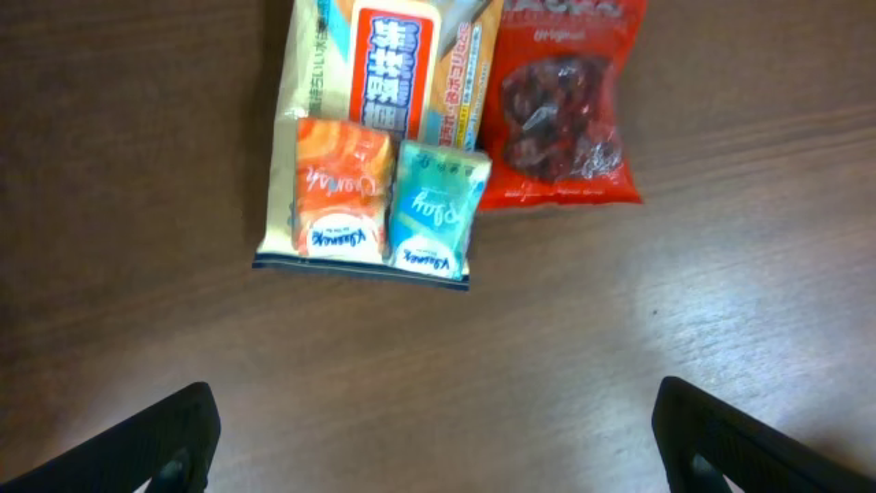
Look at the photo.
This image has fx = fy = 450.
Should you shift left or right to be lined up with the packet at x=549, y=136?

Pretty sure it's right.

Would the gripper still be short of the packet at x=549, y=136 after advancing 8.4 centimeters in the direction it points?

Yep.

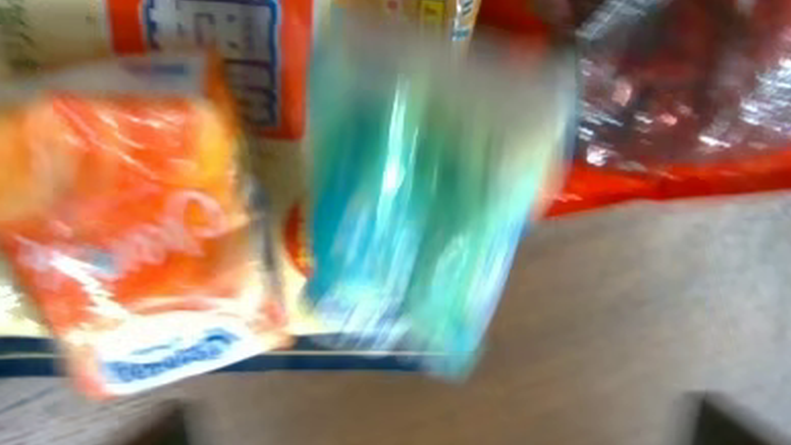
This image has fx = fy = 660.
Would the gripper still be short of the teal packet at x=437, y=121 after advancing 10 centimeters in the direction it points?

Nope.

